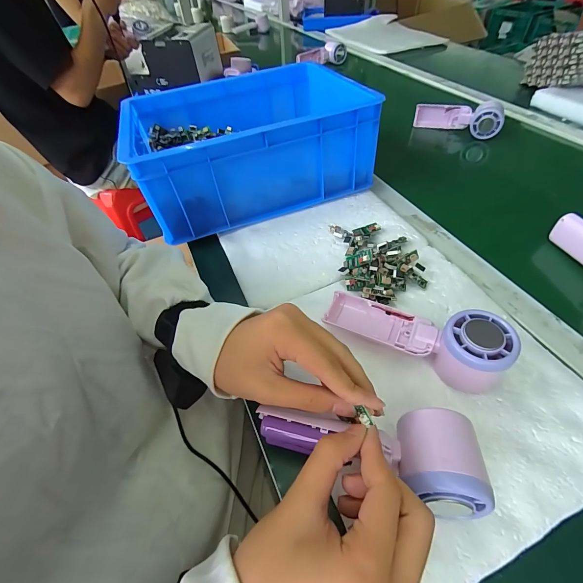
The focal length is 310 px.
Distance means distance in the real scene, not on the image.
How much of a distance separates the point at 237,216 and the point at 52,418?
0.316 meters

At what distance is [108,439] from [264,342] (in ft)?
0.554

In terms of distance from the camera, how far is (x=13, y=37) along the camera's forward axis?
72.9 centimetres

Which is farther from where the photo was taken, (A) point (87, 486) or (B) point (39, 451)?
(A) point (87, 486)

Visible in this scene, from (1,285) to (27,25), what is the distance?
0.933 metres

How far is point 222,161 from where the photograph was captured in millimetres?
377

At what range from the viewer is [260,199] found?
0.446 m

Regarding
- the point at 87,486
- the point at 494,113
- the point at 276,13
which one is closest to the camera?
the point at 87,486

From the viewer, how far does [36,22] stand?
732 mm

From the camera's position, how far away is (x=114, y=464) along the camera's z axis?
0.908 ft

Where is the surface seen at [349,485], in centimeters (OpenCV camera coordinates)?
(3.5, 11.8, 18.5)

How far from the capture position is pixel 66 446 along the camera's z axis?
0.222m

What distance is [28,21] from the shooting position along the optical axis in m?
0.726

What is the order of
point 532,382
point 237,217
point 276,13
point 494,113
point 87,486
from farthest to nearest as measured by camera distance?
point 276,13 → point 494,113 → point 237,217 → point 532,382 → point 87,486

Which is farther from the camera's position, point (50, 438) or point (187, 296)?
point (187, 296)

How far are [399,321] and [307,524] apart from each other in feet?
0.642

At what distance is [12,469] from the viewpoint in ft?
0.595

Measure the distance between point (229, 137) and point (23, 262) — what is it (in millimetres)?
243

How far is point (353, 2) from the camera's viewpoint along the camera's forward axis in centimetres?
120.6

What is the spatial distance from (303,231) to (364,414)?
28.3cm

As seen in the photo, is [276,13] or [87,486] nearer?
[87,486]

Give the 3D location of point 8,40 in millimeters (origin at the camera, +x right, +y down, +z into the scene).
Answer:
(-658, -585, 726)

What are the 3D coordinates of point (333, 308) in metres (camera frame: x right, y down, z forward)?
(0.047, 0.019, 0.331)
